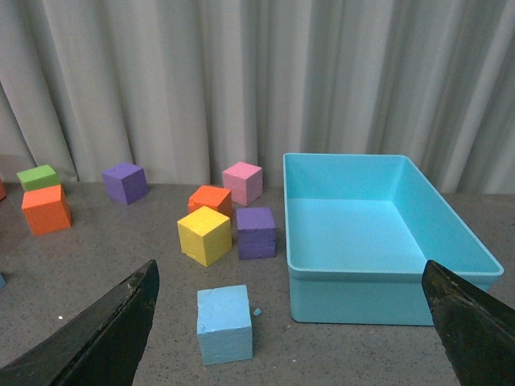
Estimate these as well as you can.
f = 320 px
the yellow foam cube at pixel (204, 229) ahead of fingertips along the gripper's pointing direction ... 31.3 centimeters.
required lateral move for the yellow foam cube at pixel (204, 229) ... Left.
